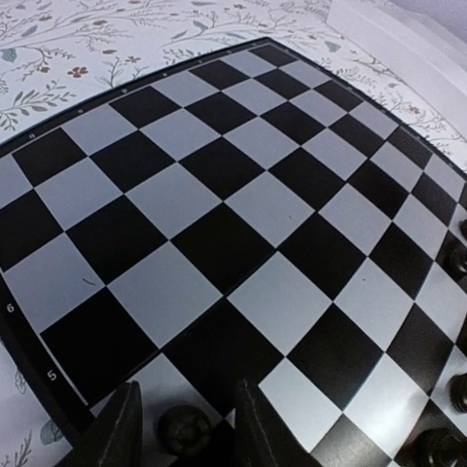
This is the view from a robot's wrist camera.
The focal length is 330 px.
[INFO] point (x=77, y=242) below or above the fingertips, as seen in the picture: above
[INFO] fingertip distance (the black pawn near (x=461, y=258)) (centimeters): 15.2
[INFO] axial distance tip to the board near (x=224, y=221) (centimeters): 6.7
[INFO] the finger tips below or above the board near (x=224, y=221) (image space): below
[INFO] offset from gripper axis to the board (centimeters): right by 1.5; up by 2.9
